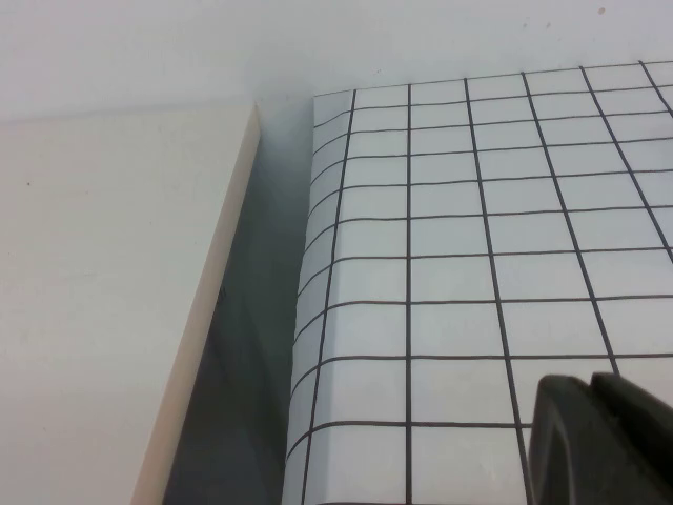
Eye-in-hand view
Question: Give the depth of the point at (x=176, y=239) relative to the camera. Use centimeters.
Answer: 48.7 centimeters.

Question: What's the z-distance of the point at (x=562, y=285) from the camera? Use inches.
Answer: 15.4 inches.

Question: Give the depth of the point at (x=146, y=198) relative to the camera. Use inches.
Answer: 21.1 inches.

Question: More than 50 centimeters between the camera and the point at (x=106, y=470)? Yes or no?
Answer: No.

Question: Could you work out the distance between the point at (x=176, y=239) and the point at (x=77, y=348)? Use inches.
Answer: 4.6 inches.

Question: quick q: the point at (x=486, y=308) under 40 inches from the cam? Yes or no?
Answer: Yes.

